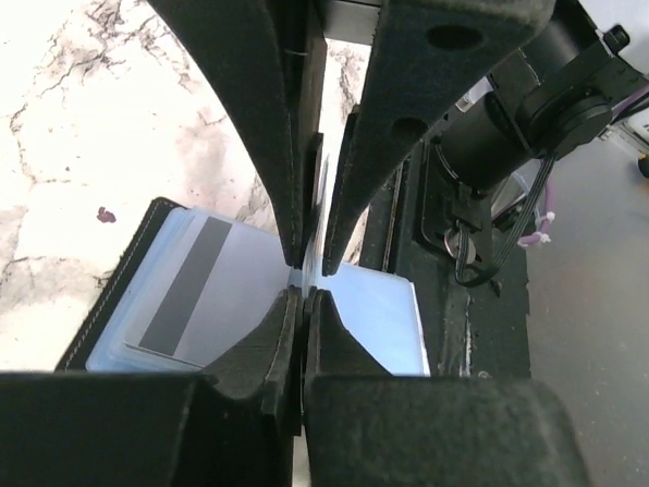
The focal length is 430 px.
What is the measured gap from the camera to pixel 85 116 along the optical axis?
0.225 metres

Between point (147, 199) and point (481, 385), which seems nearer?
point (481, 385)

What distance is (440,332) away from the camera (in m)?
0.281

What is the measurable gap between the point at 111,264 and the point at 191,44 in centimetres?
15.2

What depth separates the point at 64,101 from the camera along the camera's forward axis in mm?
223

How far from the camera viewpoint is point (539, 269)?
1.203 feet

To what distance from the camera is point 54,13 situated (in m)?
0.245

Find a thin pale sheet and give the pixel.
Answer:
(320, 233)

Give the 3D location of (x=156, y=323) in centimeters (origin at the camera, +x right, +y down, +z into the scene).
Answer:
(-6.9, 3.3, 17.4)

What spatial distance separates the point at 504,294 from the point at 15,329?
12.03 inches

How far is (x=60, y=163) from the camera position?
20.7 cm

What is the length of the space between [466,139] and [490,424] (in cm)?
32.7

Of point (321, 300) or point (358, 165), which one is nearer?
point (358, 165)

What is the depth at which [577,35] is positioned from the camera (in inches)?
9.70

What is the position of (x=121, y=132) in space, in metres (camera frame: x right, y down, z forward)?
(-0.111, -0.060, 0.231)

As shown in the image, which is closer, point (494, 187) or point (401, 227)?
point (401, 227)

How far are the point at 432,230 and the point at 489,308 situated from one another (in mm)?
70

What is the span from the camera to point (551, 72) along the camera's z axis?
10.10 inches
